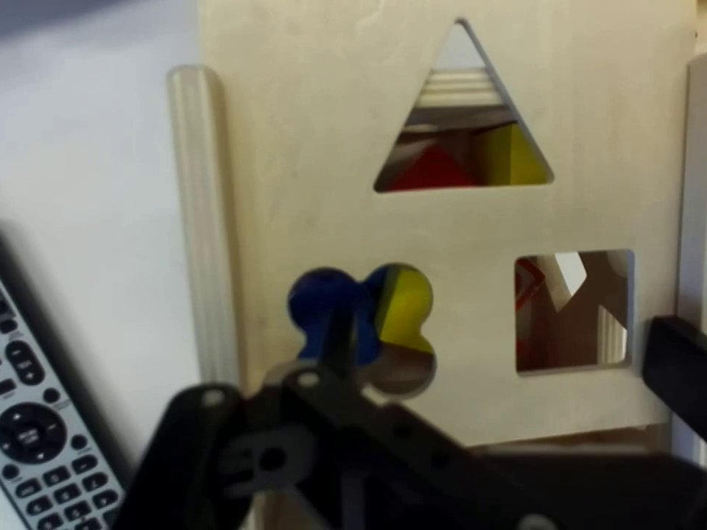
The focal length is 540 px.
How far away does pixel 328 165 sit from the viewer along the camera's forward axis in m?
0.138

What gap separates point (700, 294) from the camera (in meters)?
0.138

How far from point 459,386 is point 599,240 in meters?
0.056

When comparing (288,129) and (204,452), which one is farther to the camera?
(288,129)

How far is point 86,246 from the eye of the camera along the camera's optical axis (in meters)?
0.266

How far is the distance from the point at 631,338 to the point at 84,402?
24.1cm

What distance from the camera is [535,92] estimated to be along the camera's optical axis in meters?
0.137

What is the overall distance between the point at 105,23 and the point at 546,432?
247mm

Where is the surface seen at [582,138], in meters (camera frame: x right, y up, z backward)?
(0.061, 0.034, -0.139)

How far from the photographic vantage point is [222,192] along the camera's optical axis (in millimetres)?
134

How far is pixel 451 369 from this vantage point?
0.147 metres

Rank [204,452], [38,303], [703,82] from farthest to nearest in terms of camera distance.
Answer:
1. [38,303]
2. [703,82]
3. [204,452]

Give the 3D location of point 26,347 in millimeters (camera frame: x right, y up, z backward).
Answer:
(-143, -37, -252)

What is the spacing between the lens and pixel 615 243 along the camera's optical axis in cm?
14.4

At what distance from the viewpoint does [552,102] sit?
137mm

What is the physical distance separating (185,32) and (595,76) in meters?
0.189

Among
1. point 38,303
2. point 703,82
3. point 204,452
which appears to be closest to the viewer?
point 204,452

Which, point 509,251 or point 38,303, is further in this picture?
point 38,303

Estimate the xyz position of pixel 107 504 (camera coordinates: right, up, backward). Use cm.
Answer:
(-11.5, -11.3, -26.4)

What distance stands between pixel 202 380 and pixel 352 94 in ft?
0.263

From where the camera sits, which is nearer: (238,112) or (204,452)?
(204,452)

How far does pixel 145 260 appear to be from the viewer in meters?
0.268

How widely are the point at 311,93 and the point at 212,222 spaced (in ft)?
0.132
